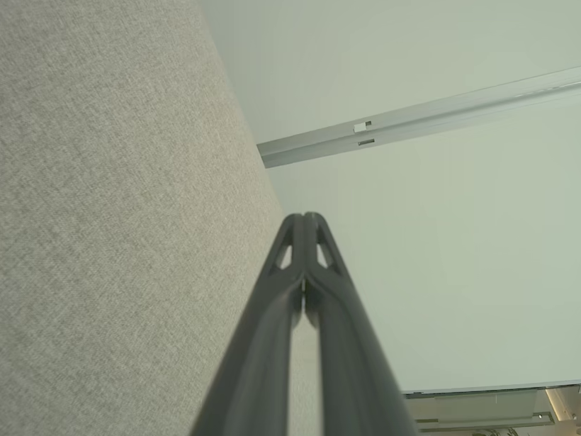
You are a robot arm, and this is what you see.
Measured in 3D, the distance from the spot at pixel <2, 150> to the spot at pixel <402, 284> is 883 mm.
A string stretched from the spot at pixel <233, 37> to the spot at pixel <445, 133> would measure 421 mm.
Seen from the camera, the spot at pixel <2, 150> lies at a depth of 132 mm.
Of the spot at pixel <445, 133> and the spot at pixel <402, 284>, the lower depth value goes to the spot at pixel <445, 133>.
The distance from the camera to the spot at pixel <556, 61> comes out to 533 mm.
